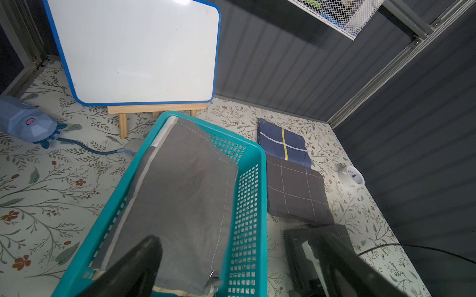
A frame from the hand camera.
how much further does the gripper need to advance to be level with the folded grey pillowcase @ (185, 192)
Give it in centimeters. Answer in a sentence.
Only counting the approach direction, the folded grey pillowcase @ (185, 192) is forward of the fingertip plane by 18.1 centimeters.
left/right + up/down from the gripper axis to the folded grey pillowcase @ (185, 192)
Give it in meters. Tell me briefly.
Go 0.098 meters left and 0.121 meters down.
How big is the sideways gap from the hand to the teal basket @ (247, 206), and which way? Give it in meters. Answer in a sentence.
The sideways correction needed to align the end effector with the teal basket @ (247, 206) is 0.022 meters right.
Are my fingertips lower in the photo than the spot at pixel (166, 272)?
No.
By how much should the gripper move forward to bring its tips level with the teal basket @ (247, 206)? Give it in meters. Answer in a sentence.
Looking down the gripper's axis, the fingertips are behind the teal basket @ (247, 206) by 0.221 meters.
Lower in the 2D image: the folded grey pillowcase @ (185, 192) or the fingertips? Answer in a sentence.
In the 2D image, the fingertips appear lower than the folded grey pillowcase @ (185, 192).
